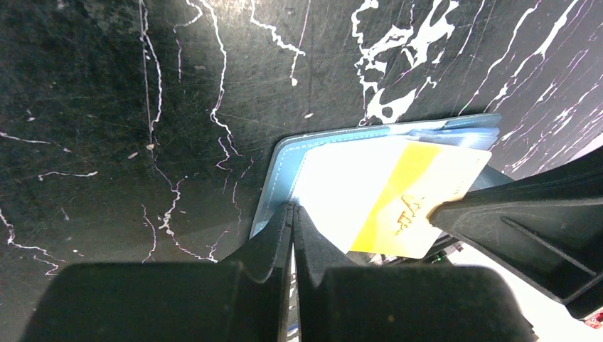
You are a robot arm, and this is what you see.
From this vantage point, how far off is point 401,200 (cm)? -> 17.4 cm
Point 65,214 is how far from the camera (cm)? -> 9.3 cm
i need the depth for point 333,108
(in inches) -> 4.6 in
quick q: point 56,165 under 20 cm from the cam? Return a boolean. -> true
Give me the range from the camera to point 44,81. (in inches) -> 2.6 in
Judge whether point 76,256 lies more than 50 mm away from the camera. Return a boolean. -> true
